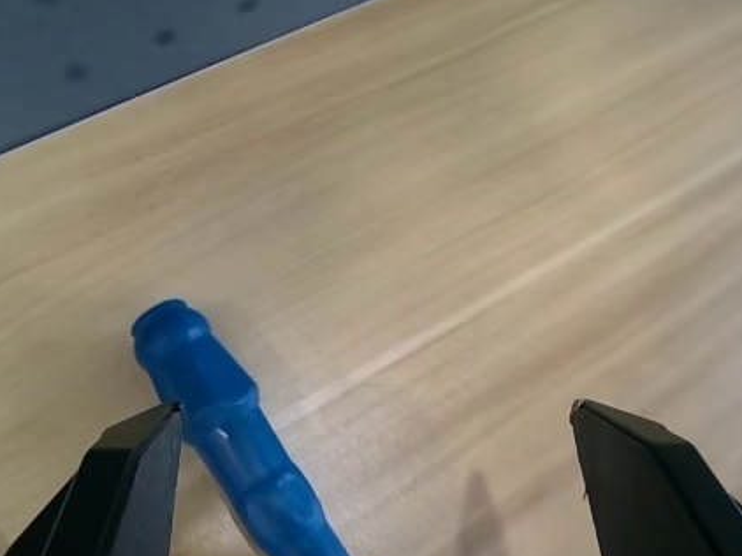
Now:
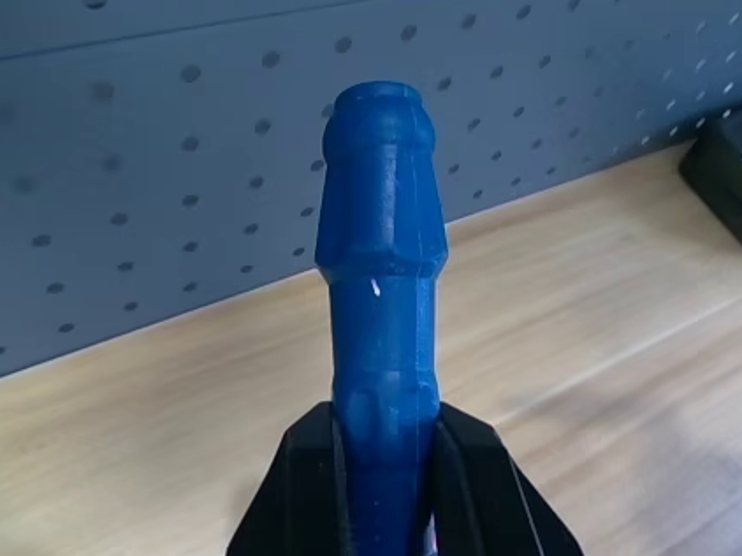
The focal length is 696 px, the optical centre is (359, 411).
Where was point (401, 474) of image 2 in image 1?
moved
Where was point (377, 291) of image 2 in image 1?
moved
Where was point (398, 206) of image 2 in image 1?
moved
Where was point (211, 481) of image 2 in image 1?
[381, 245]
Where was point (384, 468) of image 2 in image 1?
moved
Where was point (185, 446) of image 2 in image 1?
[341, 200]
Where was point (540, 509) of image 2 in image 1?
on the gripper
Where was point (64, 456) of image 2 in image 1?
[186, 220]
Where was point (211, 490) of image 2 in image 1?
[382, 257]
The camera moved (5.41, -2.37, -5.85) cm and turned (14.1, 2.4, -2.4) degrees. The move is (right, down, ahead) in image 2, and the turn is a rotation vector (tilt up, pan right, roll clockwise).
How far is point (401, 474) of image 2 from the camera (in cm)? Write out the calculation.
Match in image 1: it moved, so can't triangulate
Estimated depth ≈ 12.2 cm
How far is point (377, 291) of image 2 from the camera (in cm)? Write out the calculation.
Match in image 1: it moved, so can't triangulate
Estimated depth ≈ 12.0 cm
